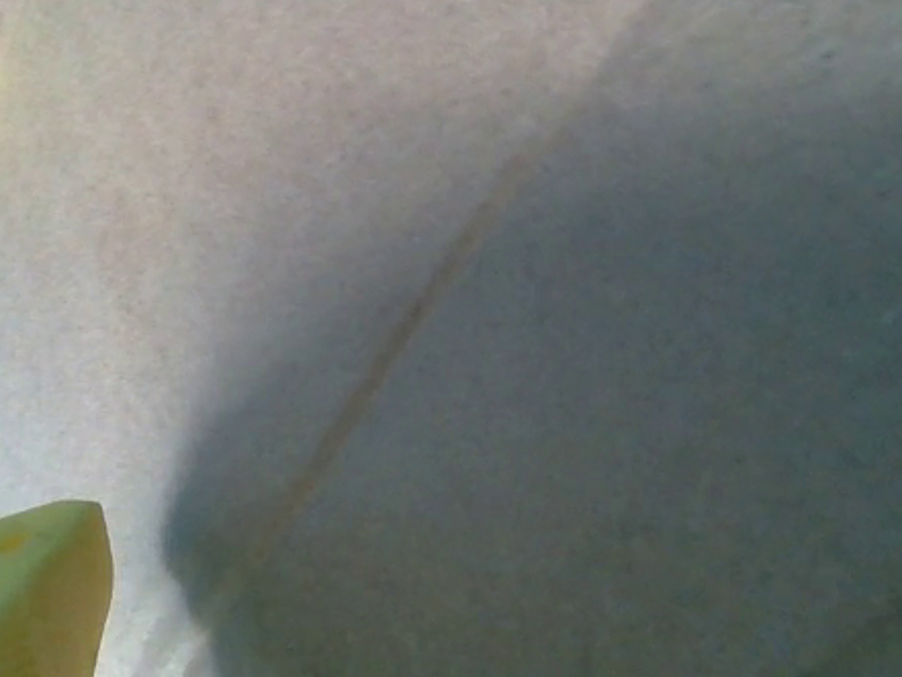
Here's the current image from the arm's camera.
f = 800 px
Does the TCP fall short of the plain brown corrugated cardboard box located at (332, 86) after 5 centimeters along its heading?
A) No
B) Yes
A
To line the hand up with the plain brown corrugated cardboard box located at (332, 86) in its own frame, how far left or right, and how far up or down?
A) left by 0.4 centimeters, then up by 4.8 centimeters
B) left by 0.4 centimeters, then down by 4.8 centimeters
A
